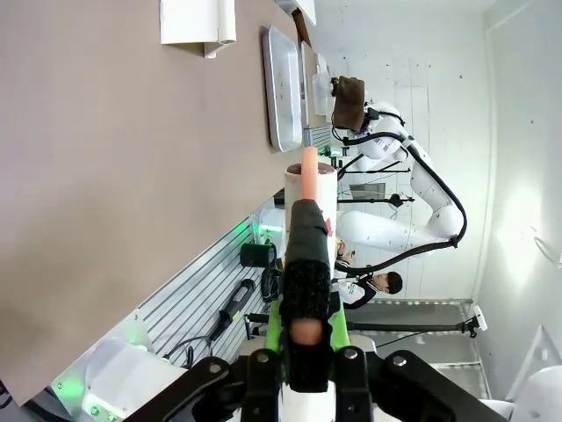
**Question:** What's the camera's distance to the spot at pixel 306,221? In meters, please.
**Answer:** 0.156 meters

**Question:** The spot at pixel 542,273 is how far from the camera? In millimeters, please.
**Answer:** 2093 millimeters

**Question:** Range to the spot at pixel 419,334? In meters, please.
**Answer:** 3.590 meters

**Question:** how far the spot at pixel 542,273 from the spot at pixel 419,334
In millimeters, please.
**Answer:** 1875 millimeters

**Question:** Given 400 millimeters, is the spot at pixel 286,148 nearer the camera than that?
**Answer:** no

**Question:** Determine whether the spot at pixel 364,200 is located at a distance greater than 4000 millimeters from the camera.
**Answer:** no

